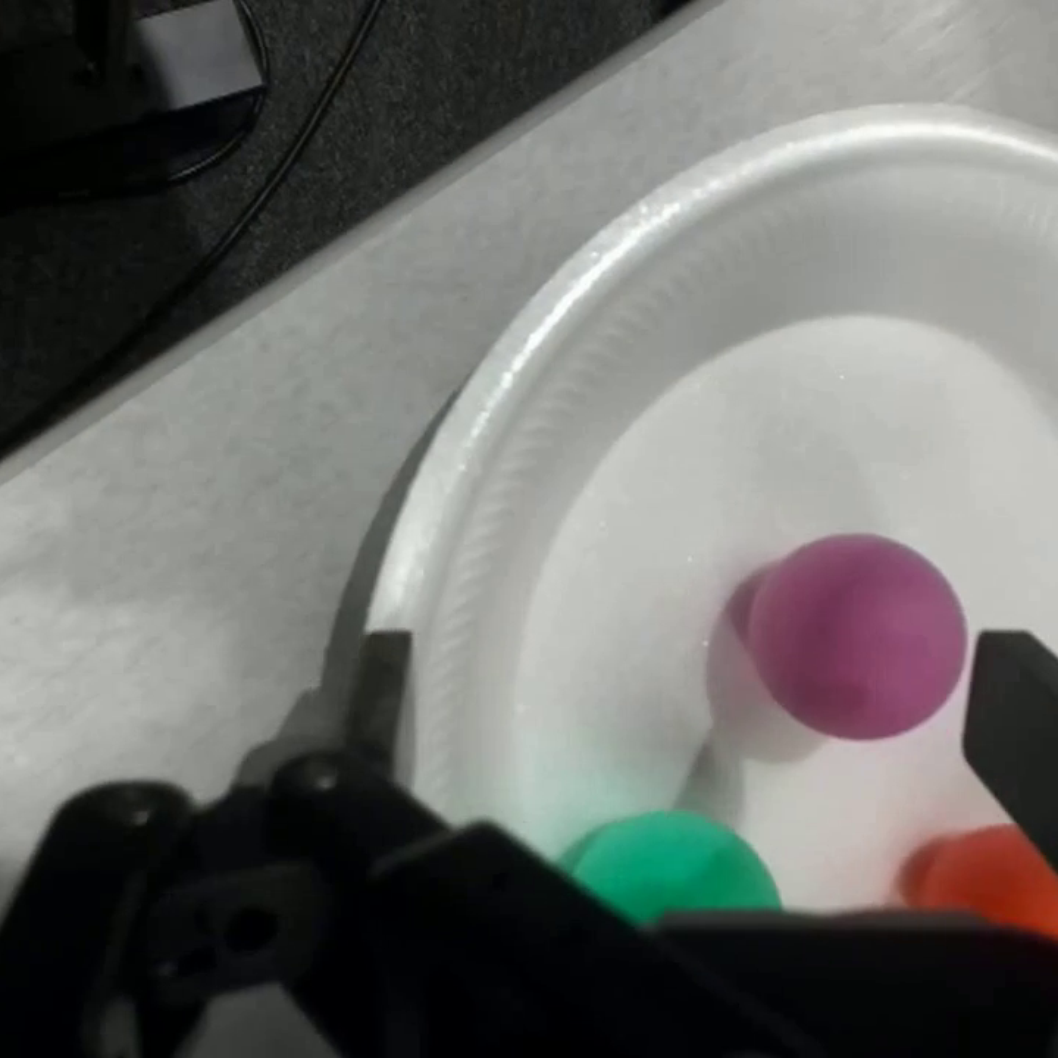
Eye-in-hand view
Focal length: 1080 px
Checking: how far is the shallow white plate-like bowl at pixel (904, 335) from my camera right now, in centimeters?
21.9 centimeters
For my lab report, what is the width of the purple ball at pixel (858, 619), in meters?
0.037 meters
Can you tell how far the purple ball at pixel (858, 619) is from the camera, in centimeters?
18.7 centimeters
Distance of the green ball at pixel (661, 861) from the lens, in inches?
7.6 inches
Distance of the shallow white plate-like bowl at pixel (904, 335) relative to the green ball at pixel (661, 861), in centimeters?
11.6 centimeters
